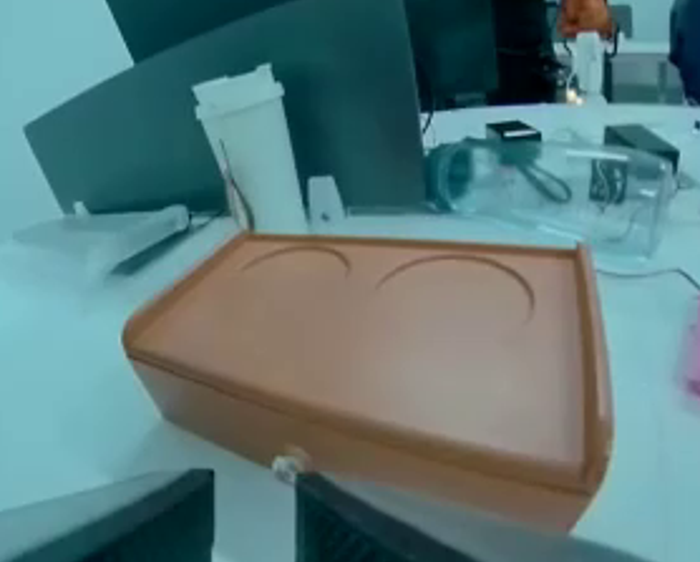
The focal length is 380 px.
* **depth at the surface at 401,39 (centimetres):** 34.1
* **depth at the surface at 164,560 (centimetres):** 7.2
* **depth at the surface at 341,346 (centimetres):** 18.9
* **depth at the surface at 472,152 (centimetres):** 42.7
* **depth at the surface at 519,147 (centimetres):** 38.9
